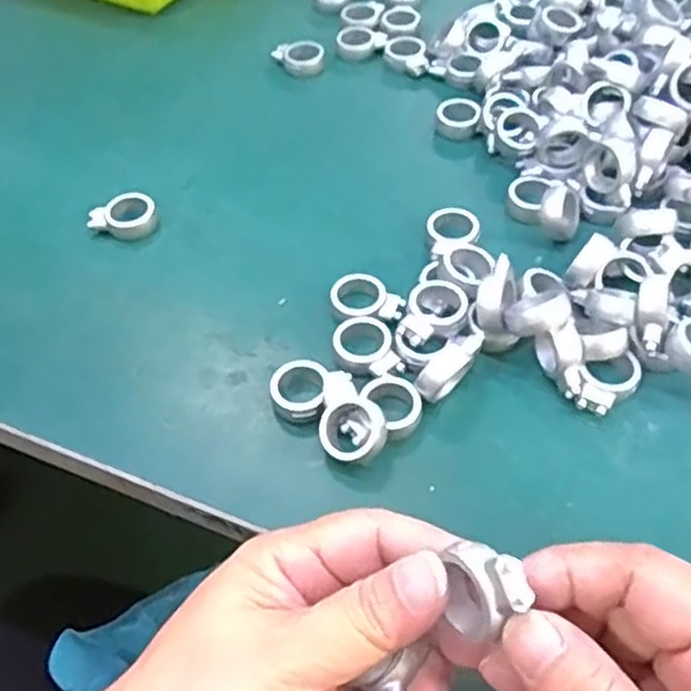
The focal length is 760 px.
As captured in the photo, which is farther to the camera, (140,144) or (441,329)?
(140,144)

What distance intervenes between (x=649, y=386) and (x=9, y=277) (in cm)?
30.3

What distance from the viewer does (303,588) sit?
0.228 meters

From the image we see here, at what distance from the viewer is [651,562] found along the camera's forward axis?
0.625ft

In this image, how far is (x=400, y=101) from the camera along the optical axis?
0.457 m

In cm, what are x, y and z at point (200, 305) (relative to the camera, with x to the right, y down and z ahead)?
(-6.9, -1.9, 36.0)

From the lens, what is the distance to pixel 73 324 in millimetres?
350

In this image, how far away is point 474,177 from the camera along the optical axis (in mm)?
412

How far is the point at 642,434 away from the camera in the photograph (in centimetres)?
30.5

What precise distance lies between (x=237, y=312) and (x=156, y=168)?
12.0cm

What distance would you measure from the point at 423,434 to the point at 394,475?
0.022m

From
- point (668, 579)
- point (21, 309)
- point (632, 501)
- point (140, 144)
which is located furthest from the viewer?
point (140, 144)

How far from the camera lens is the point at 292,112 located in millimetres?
459

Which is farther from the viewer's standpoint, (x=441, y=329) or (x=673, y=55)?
(x=673, y=55)

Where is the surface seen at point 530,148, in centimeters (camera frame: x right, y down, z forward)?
(9.8, -10.4, 40.1)

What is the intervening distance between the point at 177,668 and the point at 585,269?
233mm

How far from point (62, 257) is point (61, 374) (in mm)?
77

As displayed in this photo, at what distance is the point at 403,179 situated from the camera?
1.363 ft

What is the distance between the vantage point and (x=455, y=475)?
0.979 ft

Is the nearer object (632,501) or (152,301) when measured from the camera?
(632,501)

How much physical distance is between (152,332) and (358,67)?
0.236 metres

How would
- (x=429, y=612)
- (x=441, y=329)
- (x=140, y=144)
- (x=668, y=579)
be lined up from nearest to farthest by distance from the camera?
(x=668, y=579) → (x=429, y=612) → (x=441, y=329) → (x=140, y=144)

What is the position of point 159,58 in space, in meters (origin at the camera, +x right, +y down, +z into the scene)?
(-0.124, -0.192, 0.505)
